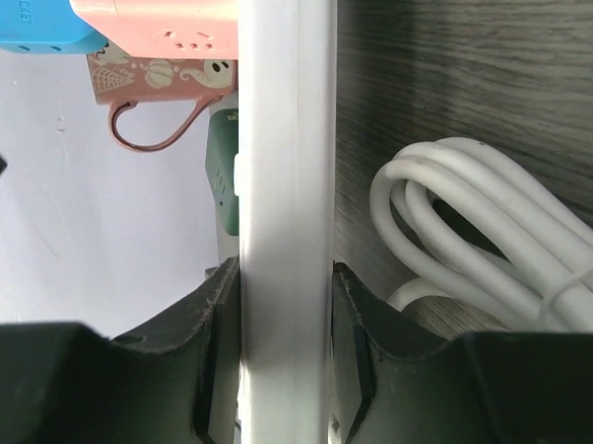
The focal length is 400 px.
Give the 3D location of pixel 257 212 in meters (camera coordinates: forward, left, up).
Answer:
(0.120, 0.012, 0.003)

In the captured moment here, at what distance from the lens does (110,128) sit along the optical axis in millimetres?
321

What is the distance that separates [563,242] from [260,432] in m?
0.107

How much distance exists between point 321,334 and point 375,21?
0.427ft

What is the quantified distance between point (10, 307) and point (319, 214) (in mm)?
615

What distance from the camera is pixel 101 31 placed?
6.05 inches

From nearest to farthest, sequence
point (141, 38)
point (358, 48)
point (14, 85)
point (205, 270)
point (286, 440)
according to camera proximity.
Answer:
point (286, 440) → point (141, 38) → point (358, 48) → point (14, 85) → point (205, 270)

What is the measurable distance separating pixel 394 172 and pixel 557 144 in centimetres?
4.6

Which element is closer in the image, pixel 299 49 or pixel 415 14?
pixel 299 49

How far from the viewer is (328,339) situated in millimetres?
128

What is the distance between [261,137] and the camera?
117mm

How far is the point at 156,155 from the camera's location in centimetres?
54.1

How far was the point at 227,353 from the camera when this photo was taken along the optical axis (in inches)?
4.03

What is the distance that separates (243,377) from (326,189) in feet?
0.218

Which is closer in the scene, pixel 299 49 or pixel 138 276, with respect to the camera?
pixel 299 49

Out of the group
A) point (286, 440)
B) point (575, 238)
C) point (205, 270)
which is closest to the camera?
point (575, 238)

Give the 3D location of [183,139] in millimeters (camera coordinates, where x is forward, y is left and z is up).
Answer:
(543, 155, 113)

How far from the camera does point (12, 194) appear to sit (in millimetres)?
492

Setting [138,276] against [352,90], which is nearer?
[352,90]

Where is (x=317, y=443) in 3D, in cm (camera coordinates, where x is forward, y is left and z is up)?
(13.3, -0.7, -7.4)

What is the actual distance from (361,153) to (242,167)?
89 mm

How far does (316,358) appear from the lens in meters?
0.127

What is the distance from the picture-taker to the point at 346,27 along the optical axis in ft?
0.613
